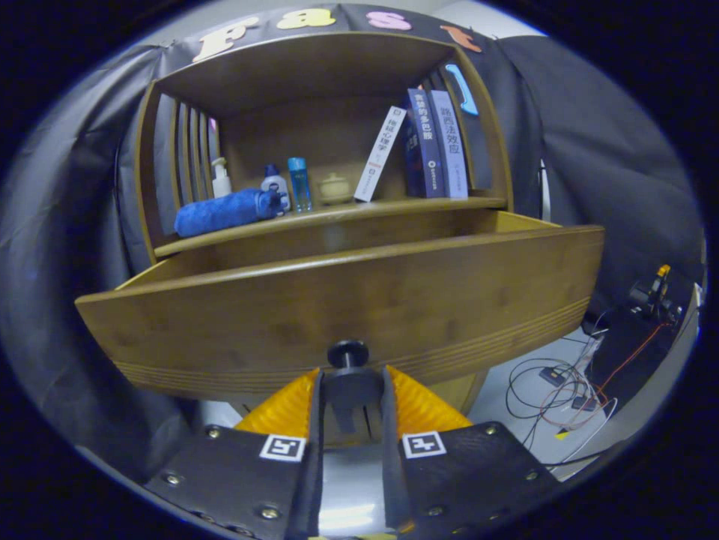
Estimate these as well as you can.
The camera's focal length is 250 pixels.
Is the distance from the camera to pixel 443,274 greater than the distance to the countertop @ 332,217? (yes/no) No
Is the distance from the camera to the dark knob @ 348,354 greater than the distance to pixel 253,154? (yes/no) No
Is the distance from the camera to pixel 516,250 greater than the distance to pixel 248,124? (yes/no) No
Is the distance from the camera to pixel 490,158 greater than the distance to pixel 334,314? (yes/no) Yes
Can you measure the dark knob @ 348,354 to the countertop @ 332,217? Looks like 19.6cm.
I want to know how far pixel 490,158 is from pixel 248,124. approx 60.4cm
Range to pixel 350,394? Its depth is about 11.9cm.
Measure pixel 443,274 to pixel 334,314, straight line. roughly 7.1cm
